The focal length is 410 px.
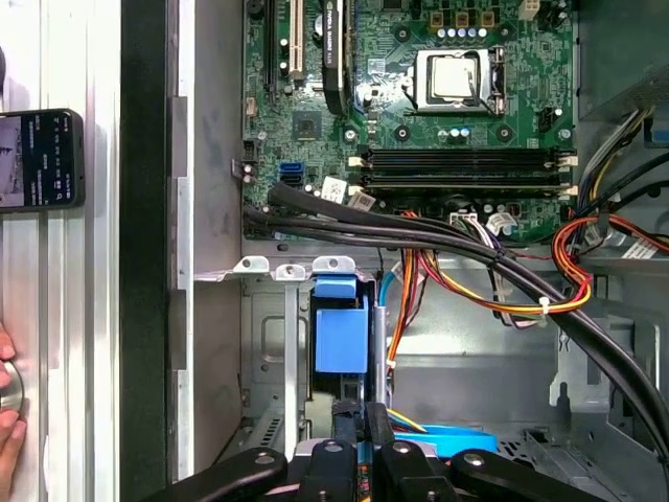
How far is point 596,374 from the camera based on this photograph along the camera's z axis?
257 millimetres

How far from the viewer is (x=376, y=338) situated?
17.9cm

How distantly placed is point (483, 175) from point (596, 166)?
77 millimetres

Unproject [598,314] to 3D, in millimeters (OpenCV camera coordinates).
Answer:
(171, 38, 266)

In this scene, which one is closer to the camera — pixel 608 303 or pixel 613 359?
pixel 613 359

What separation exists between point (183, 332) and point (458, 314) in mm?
223

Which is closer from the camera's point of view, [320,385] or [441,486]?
[441,486]

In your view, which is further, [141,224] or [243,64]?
[243,64]

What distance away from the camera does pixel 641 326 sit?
11.53 inches

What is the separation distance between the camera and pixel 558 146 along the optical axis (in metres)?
0.286

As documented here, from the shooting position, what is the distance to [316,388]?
0.569ft

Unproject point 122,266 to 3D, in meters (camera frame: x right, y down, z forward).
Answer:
(-0.081, 0.004, 0.157)

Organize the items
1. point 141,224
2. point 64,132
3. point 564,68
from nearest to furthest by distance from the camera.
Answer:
1. point 141,224
2. point 564,68
3. point 64,132

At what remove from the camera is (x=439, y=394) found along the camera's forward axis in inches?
12.63

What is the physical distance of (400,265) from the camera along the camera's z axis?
25.9cm

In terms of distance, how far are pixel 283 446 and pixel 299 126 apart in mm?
223

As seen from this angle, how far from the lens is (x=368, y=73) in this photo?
30.7cm

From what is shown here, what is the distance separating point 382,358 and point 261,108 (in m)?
0.217

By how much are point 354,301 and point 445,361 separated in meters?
0.180

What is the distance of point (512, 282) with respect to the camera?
0.800ft

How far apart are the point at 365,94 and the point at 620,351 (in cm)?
22.6

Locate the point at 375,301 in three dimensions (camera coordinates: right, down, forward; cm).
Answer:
(1.8, 2.0, 18.0)

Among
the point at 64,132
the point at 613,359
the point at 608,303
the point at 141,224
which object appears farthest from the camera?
the point at 64,132
